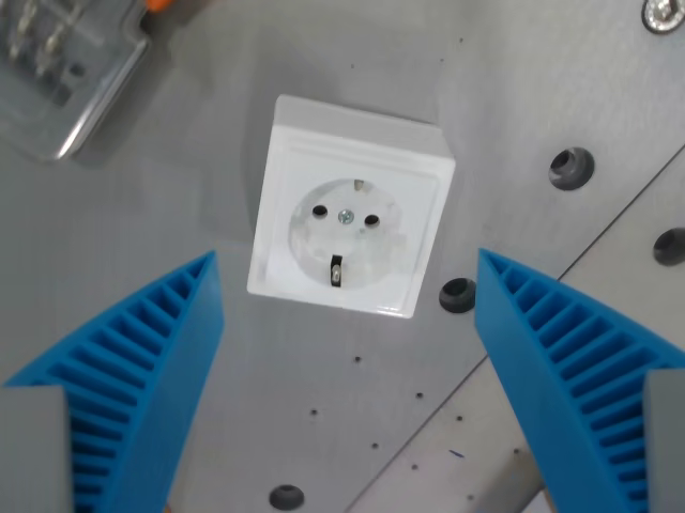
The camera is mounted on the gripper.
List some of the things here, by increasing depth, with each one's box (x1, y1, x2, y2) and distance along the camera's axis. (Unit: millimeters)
1. clear plastic case: [0, 0, 148, 160]; 220 mm
2. white power socket: [247, 96, 455, 317]; 228 mm
3. metal screw: [338, 208, 354, 224]; 231 mm

